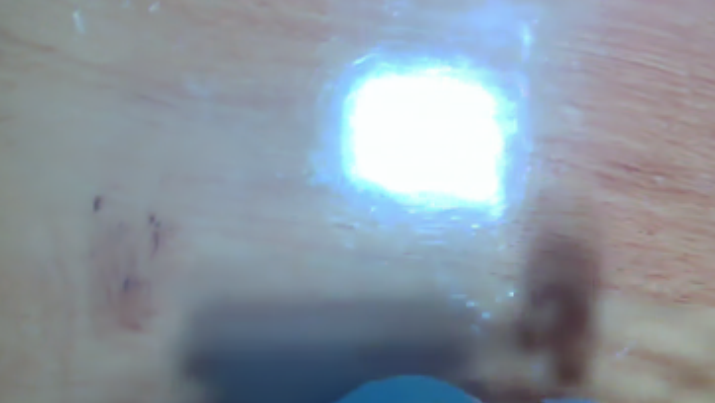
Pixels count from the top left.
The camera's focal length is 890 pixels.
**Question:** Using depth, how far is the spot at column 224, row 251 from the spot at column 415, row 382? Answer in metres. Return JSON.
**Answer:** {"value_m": 0.08}

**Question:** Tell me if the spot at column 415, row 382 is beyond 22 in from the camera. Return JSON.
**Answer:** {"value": false}

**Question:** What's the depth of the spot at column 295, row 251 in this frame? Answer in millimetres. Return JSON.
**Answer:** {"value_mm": 304}

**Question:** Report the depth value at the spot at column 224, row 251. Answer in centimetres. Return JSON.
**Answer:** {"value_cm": 30}

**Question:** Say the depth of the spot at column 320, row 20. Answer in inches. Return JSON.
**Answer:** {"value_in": 12}

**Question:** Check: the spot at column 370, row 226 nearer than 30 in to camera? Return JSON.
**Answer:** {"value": true}

